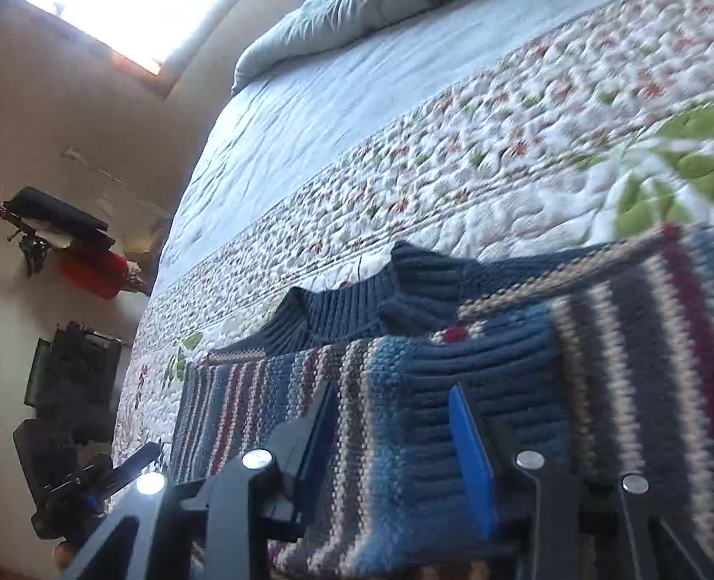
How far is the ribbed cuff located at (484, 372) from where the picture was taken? around 14.6 centimetres
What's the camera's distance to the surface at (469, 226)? around 21.7 centimetres
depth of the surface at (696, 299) around 9.0 centimetres
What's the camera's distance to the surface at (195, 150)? around 212.1 centimetres
